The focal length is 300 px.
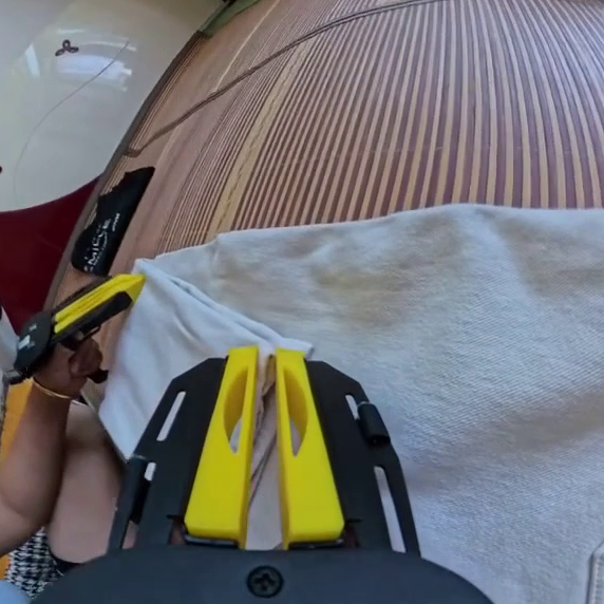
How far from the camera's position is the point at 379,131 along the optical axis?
0.28 m

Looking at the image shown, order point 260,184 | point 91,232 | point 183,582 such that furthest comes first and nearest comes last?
point 91,232, point 260,184, point 183,582

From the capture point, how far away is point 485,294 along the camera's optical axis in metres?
0.16

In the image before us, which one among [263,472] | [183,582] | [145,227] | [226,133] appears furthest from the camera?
[145,227]

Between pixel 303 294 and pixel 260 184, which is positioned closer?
pixel 303 294

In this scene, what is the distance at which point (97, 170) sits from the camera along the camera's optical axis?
112.4 cm

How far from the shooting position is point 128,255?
2.278 feet

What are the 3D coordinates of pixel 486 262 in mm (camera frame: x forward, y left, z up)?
(165, -113, 27)

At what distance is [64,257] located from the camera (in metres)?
1.05

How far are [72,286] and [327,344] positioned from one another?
126.0 cm

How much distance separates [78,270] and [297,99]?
1.12 m

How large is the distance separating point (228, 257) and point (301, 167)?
13.8cm

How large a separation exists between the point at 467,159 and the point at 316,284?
168 mm

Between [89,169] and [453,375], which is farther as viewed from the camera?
[89,169]

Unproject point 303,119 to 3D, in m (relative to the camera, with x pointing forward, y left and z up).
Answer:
(0.372, -0.008, 0.250)

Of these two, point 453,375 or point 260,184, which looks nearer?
point 453,375

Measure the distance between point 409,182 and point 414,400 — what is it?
182mm

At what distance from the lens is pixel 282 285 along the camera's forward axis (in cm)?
26.2

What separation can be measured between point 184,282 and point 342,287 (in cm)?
24.1

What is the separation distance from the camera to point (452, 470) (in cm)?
14.6

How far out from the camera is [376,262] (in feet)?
0.69

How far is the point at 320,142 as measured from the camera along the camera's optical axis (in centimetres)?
33.5

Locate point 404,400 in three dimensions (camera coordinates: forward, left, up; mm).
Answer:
(178, -68, -61)
